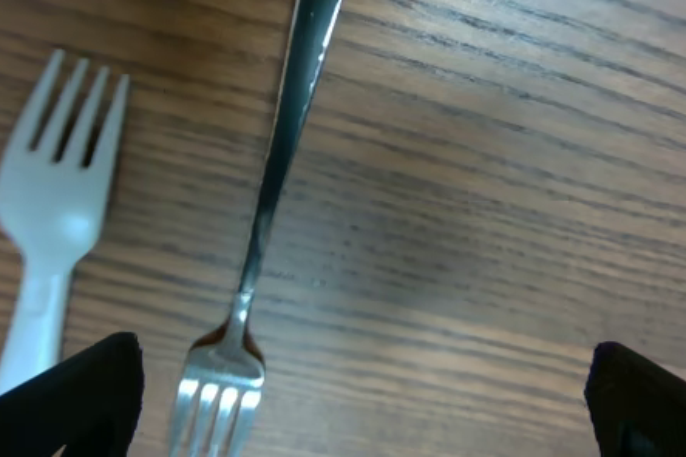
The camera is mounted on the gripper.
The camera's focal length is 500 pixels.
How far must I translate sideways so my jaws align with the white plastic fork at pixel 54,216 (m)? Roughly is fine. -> 0.08 m to the left
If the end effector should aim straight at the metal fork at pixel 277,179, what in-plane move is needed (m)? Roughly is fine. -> 0.02 m to the left; 0.01 m up
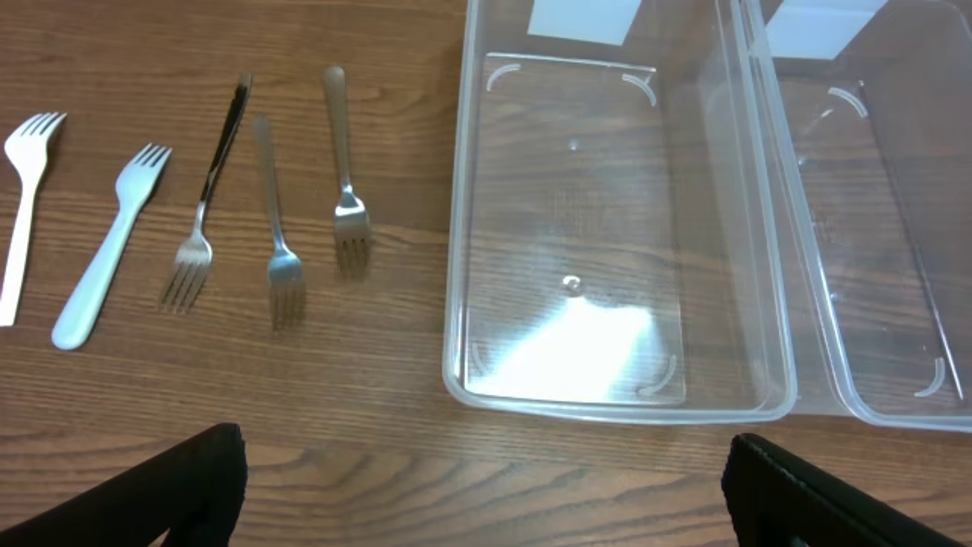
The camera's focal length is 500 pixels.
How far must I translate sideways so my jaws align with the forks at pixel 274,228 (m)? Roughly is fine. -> 0.16 m to the left
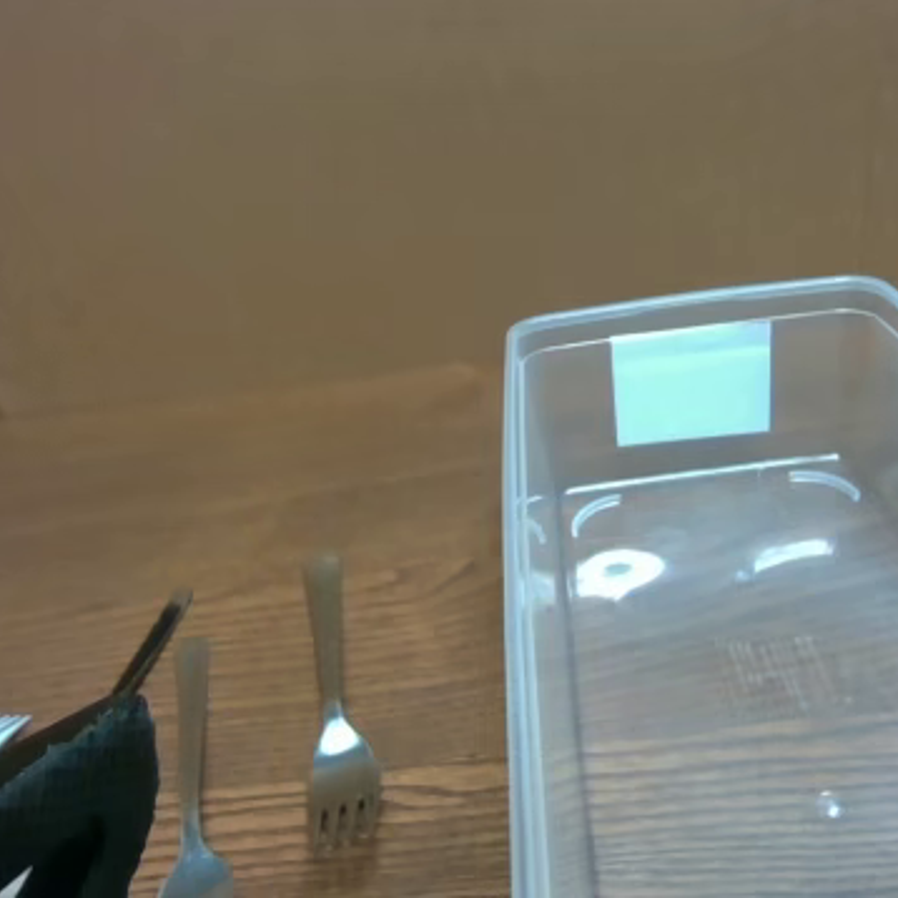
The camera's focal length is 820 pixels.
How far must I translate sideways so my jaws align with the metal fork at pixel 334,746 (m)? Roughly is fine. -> 0.08 m to the left
